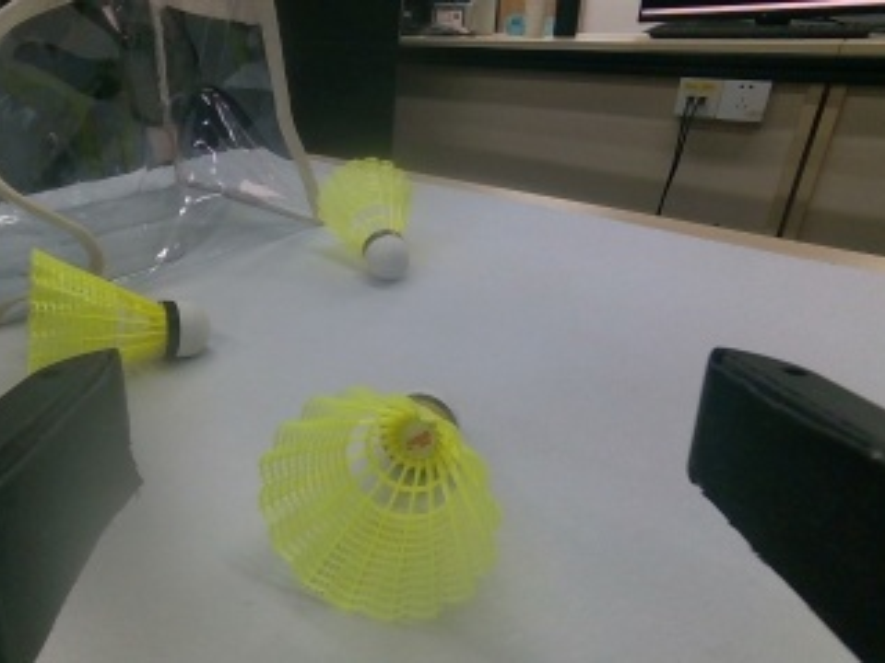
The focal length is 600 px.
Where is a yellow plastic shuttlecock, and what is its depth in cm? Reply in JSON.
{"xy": [89, 316], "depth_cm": 24.7}
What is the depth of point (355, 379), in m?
0.268
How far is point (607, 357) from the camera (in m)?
0.278
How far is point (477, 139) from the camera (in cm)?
186.8
